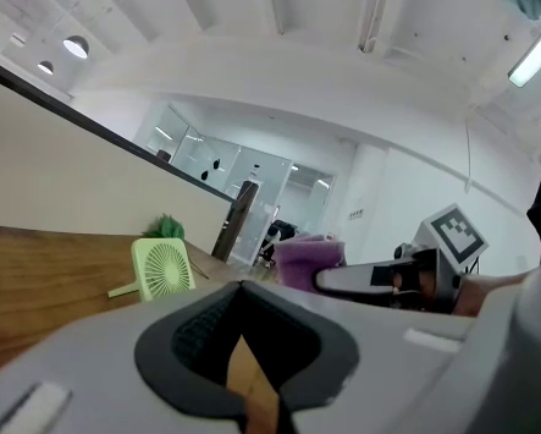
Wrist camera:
[request] Camera distance of the fan? Reply in plain English. It may not be in the frame, in which case answer 'not visible'.
[reply] Somewhere near 0.27 m.
[request] camera to the spot at pixel (294,168) distance pls
Reply in plain English.
[reply] I'd estimate 3.97 m.
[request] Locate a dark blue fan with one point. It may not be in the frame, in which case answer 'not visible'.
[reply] not visible
